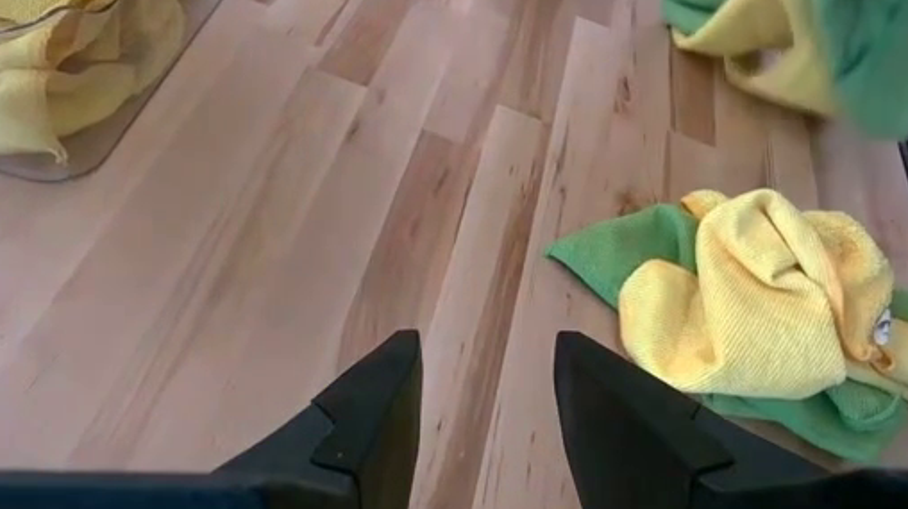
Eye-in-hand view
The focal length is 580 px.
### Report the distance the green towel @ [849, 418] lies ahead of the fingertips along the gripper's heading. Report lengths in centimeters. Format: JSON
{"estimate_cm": 16.7}

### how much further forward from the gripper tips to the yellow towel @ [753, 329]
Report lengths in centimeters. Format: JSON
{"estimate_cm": 17.1}

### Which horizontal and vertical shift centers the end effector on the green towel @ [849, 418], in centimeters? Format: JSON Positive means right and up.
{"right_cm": 21.1, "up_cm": -13.1}

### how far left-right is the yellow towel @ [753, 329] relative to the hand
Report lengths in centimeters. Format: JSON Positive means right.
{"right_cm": 15.0}

